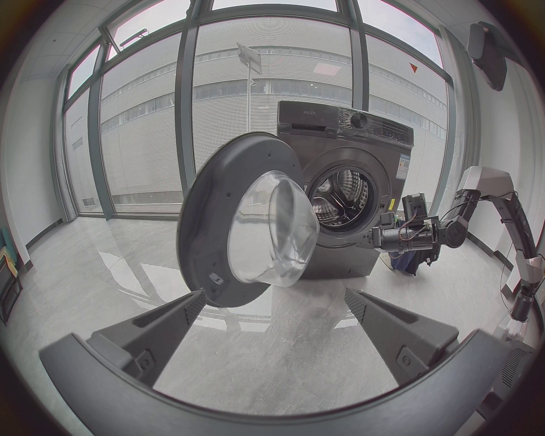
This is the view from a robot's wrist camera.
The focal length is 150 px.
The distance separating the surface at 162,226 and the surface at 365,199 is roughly 167 centimetres.
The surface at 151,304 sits 56 centimetres from the camera.
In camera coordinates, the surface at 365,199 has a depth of 60 centimetres.
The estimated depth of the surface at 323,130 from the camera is 45 centimetres.
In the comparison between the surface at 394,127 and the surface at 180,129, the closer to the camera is the surface at 394,127.
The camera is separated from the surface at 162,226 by 127 centimetres.
